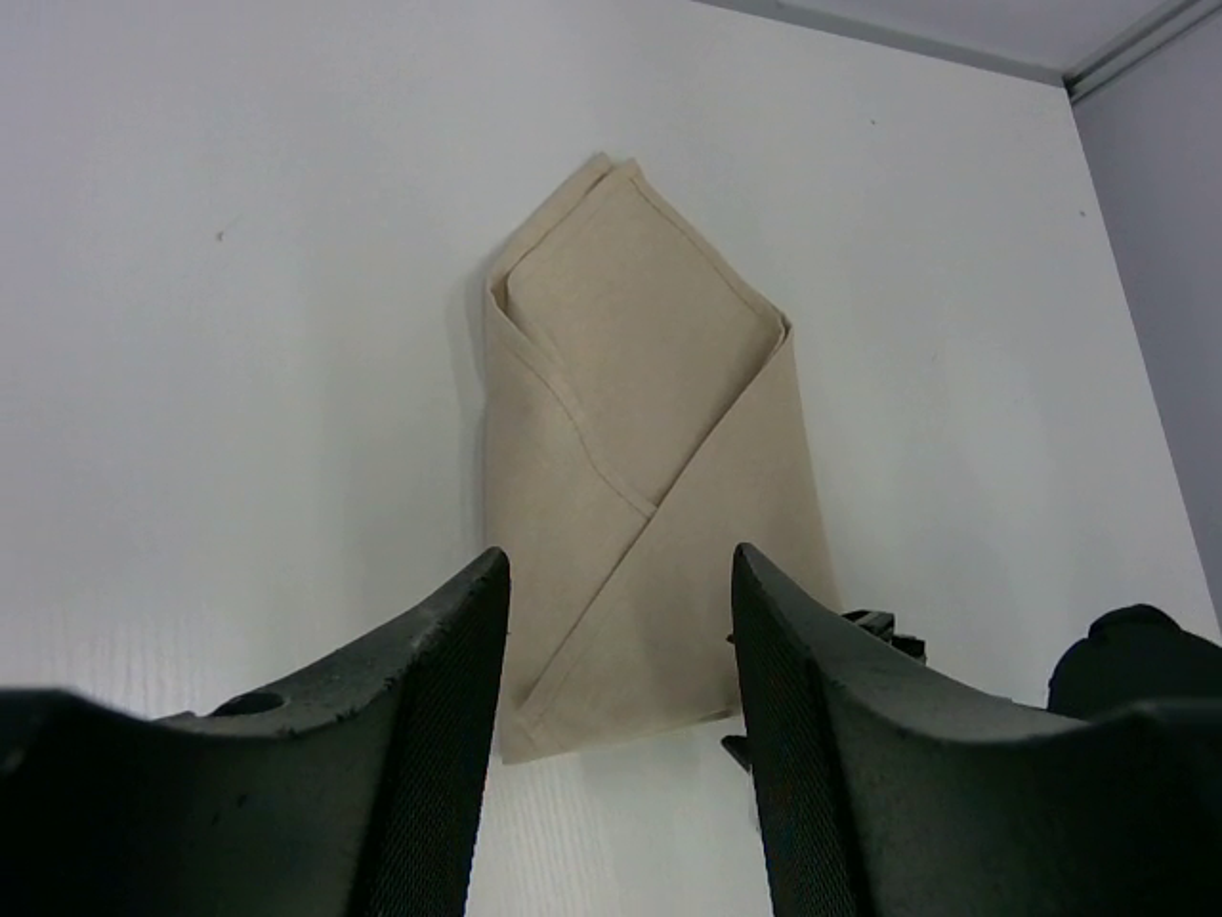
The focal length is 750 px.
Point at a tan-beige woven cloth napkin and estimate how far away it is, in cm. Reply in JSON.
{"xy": [646, 449], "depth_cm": 45.2}
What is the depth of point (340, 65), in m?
0.42
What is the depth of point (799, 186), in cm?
55.6
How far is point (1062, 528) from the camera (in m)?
0.61
